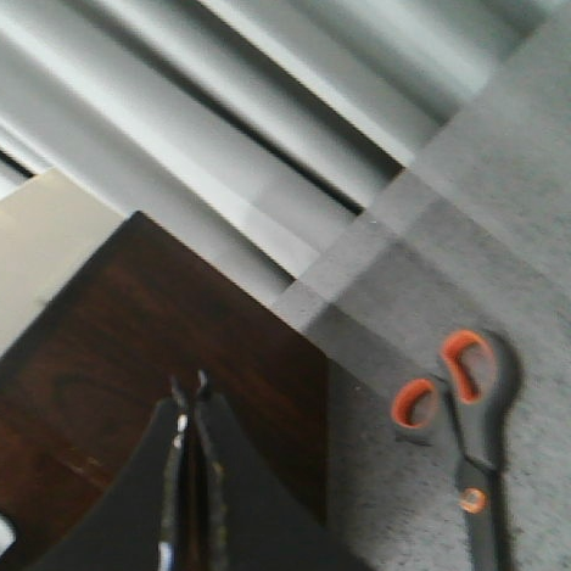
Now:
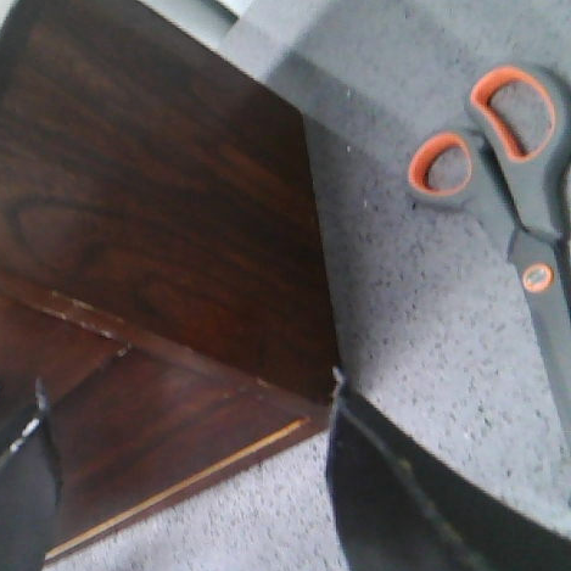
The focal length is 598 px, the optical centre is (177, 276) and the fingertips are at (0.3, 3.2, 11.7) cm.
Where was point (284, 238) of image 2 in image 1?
[285, 450]
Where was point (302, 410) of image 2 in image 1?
out of view
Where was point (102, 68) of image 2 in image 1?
[156, 298]
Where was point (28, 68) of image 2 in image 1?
[99, 290]
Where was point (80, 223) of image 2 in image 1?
[109, 402]
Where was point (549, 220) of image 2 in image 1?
[484, 453]
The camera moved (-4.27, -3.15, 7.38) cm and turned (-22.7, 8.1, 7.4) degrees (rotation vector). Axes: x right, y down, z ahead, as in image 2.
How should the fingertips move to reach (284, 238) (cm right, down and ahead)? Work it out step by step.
Match in image 1: (285, 450)
Lens distortion: small
With the camera's turn undone = (285, 450) rotated by (22.7, -8.1, -7.4) degrees = (202, 198)
Disparity in x = 202 - 284 = -82 px
Pixels from centre = 202 - 177 = 25 px
Depth = (focal length * move right - pixels from centre * move ahead) / disparity = (598 * (-4.27) - 25 * 7.38) / (-82) = (-2553.46 - 184.5) / (-82) = -2737.96 / (-82) = 33.4 cm
Right of the camera = (x - centre x) * depth / focal length = (284 - 177) * 33.4 / 598 = 6.0 cm
Down from the camera = (y - centre y) * depth / focal length = (238 - 276) * 33.4 / 598 = -2.1 cm
From the fingertips = (right, down, depth) - fingertips = (6.0, -2.1, 33.4) - (0.3, 3.2, 11.7) = (5.7, -5.3, 21.7) cm
Is that point where the fingertips would close? no
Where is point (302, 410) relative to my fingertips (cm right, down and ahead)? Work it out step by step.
Match in image 1: out of view, so can't triangulate
Depth: about 28.8 cm
Right of the camera = (x - centre x) * depth / focal length = (302 - 177) * 28.8 / 598 = 6.0 cm
Down from the camera = (y - centre y) * depth / focal length = (410 - 276) * 28.8 / 598 = 6.5 cm
From the fingertips = (right, down, depth) - fingertips = (6.0, 6.5, 28.8) - (0.3, 3.2, 11.7) = (5.7, 3.3, 17.1) cm
Is that point where the fingertips would close? no
